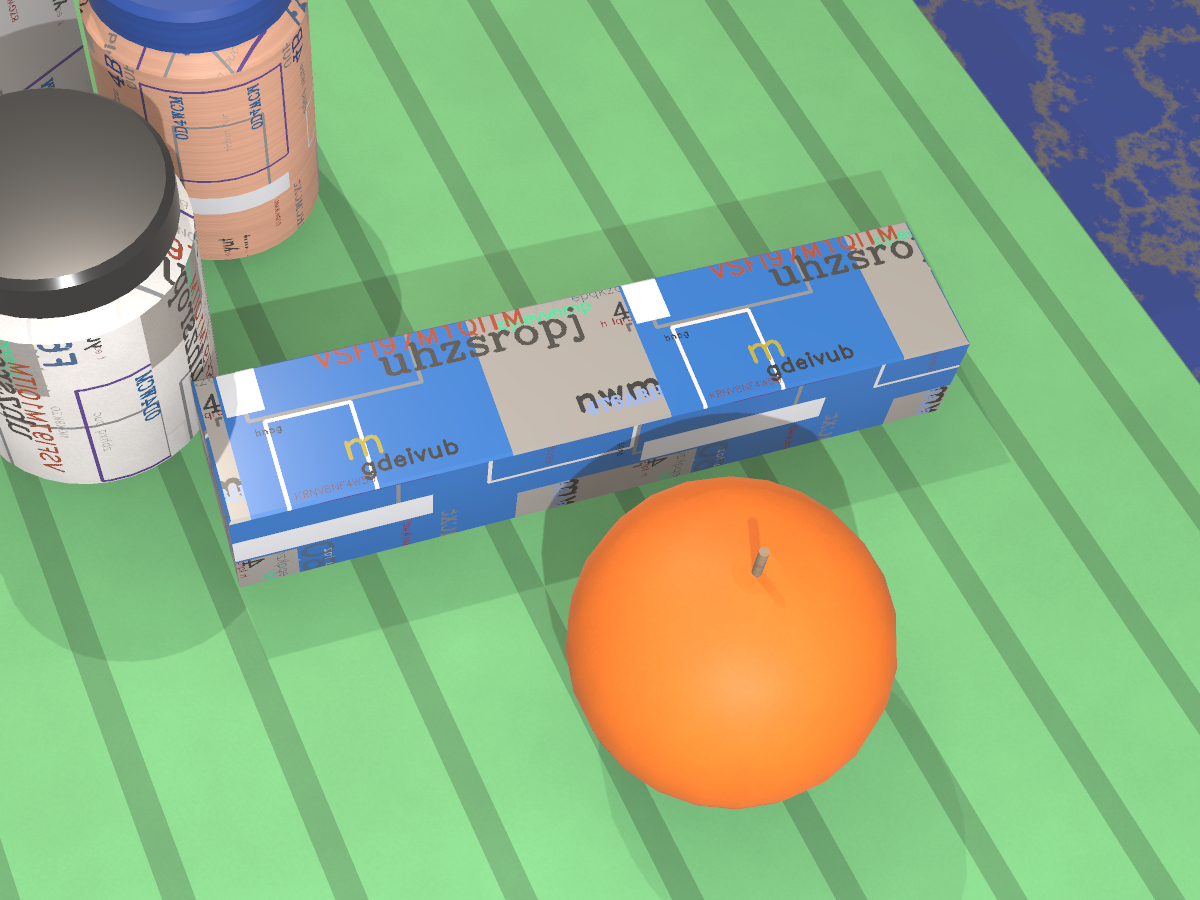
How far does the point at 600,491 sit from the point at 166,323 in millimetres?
131

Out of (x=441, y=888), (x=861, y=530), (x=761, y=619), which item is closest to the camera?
(x=761, y=619)

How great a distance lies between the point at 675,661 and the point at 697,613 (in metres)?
0.01

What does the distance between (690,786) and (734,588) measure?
0.05m

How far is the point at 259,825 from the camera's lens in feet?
1.46

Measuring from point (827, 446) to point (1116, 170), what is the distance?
117.6 centimetres

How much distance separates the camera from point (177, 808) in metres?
0.44

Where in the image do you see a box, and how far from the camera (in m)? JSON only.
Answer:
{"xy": [571, 399], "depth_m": 0.474}

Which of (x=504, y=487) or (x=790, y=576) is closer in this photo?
(x=790, y=576)

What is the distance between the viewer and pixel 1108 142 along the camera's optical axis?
5.282ft

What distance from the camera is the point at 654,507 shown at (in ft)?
1.41

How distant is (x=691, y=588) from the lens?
1.333ft

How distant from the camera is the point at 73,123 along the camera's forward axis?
1.423 ft

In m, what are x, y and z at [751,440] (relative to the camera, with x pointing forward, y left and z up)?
(0.503, -0.043, 0.003)

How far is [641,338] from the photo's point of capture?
0.49 m

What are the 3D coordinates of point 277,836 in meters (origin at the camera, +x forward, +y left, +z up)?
(0.443, 0.081, -0.098)

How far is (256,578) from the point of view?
475 millimetres

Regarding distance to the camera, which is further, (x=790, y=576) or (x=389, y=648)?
(x=389, y=648)
